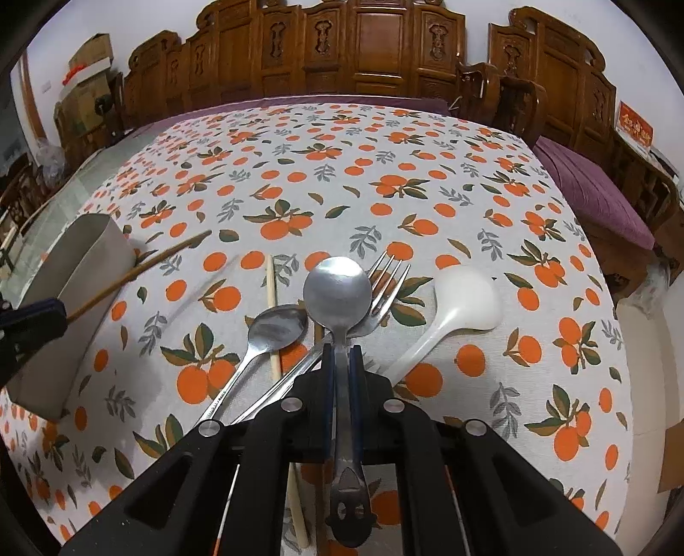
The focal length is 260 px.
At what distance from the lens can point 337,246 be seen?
0.204 m

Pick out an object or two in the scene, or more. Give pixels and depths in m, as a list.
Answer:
- fork (369, 325): 0.161 m
- round steel spoon bowl (337, 291): 0.162 m
- white ladle (466, 299): 0.150 m

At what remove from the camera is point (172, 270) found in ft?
0.645

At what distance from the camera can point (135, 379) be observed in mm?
136

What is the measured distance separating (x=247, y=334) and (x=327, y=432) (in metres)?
0.108

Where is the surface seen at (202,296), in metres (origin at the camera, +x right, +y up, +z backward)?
(-0.105, -0.013, -0.179)

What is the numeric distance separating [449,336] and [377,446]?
106 millimetres

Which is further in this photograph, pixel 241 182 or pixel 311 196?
pixel 241 182

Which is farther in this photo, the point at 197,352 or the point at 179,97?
the point at 179,97

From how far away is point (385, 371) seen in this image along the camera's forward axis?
14.2cm

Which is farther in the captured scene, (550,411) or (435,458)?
(550,411)

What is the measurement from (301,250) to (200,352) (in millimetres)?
107

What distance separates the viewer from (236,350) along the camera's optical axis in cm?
15.3

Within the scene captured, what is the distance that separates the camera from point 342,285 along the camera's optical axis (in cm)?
16.3

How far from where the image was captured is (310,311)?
159mm

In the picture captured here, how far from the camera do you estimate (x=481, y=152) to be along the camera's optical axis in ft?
1.073

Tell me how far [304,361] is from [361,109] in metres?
0.478

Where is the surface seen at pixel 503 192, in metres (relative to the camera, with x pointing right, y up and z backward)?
(0.189, 0.102, -0.257)
